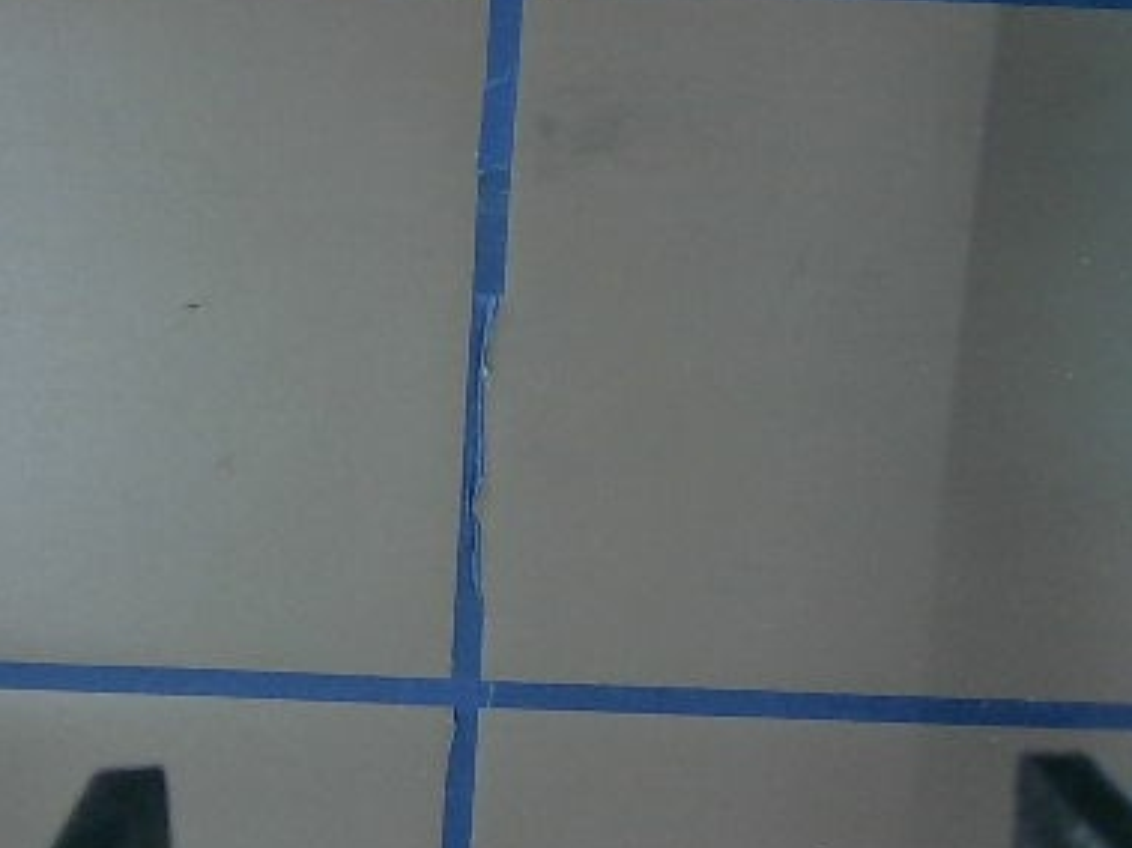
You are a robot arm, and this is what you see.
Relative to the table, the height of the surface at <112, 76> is 0 mm.
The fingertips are 286 mm off the table.
